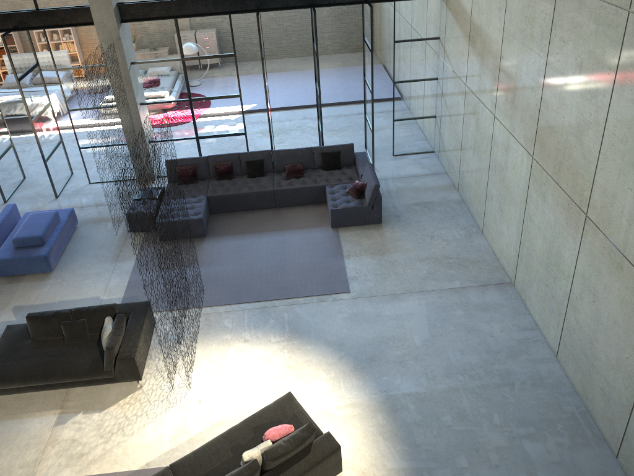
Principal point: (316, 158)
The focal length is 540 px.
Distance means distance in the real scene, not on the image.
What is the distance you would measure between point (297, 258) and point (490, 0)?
205 inches

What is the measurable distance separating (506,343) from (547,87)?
11.5 ft

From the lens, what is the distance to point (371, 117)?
37.3ft

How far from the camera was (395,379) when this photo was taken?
7062 millimetres

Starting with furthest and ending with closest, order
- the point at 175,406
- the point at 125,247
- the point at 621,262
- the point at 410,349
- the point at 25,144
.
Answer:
the point at 25,144 > the point at 125,247 > the point at 410,349 > the point at 175,406 > the point at 621,262

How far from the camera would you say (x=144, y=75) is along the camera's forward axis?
36.4 ft

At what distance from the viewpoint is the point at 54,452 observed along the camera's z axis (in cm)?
644

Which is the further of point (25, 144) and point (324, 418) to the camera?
point (25, 144)

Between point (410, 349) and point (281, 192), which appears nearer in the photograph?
point (410, 349)

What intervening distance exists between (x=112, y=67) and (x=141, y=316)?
530 centimetres

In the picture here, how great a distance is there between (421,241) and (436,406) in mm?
3334

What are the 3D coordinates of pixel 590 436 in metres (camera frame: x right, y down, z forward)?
(3.13, 3.18, 6.21)

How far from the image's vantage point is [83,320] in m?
7.35

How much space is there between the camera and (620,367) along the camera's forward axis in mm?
5727

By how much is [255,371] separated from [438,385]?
2408 mm

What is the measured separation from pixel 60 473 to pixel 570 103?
23.7 feet

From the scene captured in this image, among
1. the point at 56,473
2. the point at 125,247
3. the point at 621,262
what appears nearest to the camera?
the point at 621,262

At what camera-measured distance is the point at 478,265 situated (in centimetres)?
892

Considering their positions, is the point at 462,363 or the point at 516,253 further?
the point at 516,253

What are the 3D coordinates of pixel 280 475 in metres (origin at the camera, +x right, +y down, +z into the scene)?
(-0.36, 3.17, 5.44)

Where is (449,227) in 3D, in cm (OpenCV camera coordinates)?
(241, 125, 989)

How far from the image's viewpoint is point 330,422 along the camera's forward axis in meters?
6.56

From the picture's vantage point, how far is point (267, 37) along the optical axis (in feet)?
62.0
